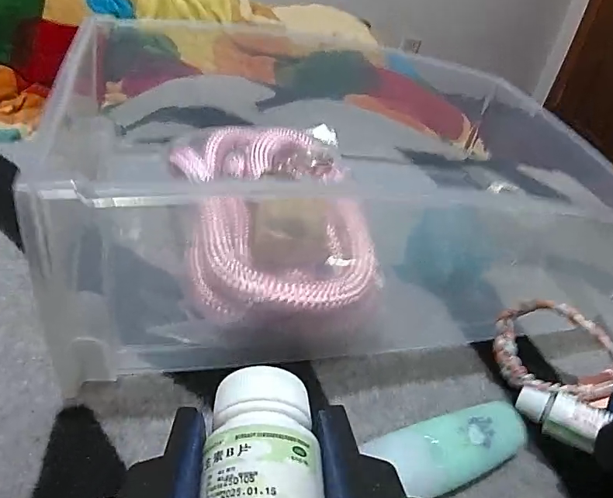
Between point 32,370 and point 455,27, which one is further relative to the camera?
point 455,27

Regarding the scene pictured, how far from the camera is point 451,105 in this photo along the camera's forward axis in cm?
29.4

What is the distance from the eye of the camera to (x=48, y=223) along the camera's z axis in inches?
3.59

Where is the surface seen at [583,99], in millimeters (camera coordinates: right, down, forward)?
(1367, -763, 1983)

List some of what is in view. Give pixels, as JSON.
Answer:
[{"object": "pink rope coil", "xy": [279, 259]}]

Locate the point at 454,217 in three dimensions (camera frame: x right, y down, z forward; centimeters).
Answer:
(4.3, -1.0, 13.3)

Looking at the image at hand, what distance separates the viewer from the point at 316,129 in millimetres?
284

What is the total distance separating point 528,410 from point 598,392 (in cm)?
3.6

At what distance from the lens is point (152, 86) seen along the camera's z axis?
0.755 feet

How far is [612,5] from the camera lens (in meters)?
1.700

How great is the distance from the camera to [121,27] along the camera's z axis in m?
0.202

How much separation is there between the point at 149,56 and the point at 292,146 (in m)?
0.087

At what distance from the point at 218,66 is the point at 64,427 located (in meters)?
0.190

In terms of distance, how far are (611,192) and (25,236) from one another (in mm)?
256

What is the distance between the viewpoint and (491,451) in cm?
13.6

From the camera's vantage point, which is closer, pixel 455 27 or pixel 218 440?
pixel 218 440

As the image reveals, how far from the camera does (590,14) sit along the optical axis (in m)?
1.837
